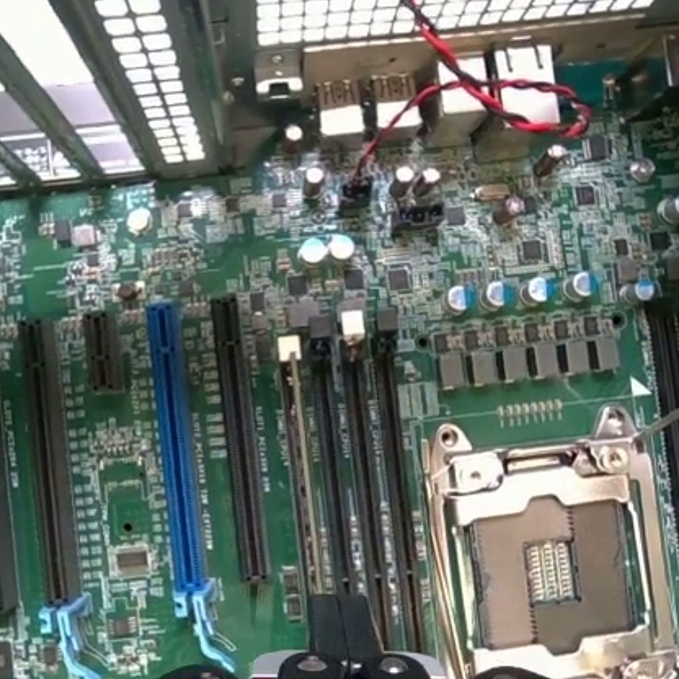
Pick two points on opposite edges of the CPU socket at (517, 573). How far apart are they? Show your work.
Real size ~ 7.7 cm
Opposite edges: (438, 583), (665, 557)
Size in pixels = sqrt((665 - 438)**2 + (583 - 557)**2) = 228 px
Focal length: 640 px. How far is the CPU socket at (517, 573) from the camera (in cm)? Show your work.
Distance = focal length * real size / size in pixels = 640 * 7.7 / 228 = 21.6 cm
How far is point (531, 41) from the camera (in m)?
0.187
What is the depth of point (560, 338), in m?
0.215
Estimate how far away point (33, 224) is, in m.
0.213
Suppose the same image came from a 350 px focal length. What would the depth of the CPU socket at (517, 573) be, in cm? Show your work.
Distance = focal length * real size / size in pixels = 350 * 7.7 / 228 = 11.8 cm
